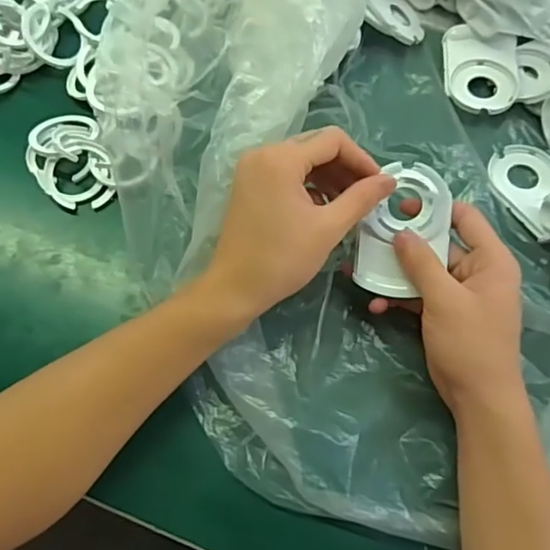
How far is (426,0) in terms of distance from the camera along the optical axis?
1.580 ft

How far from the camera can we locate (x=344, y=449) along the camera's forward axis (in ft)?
1.047

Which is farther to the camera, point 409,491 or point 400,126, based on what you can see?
point 400,126

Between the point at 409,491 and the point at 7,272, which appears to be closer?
the point at 409,491

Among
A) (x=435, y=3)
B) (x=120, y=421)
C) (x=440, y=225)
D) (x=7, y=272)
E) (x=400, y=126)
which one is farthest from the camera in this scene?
(x=435, y=3)

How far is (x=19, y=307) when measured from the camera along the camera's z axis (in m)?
0.380

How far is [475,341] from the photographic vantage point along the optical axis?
0.309m

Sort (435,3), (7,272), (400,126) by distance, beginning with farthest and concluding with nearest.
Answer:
(435,3) > (400,126) > (7,272)

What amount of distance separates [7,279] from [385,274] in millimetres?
259

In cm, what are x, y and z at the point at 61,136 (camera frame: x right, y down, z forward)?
(-15.8, -10.2, 40.9)

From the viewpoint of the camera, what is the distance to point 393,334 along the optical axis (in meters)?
0.376

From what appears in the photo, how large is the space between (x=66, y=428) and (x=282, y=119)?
223mm

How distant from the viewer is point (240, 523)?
13.29 inches

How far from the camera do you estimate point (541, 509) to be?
28.6 centimetres

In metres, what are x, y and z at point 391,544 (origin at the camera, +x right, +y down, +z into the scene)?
(0.070, 0.162, 0.334)

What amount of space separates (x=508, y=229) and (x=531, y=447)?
175 millimetres

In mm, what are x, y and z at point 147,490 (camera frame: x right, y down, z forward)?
(-77, 131, 337)

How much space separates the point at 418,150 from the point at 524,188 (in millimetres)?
88

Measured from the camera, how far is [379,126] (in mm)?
436

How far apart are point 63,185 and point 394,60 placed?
0.939ft

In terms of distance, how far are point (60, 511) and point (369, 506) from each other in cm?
17.6

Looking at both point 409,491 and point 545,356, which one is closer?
point 409,491

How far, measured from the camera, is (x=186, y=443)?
34.9 centimetres
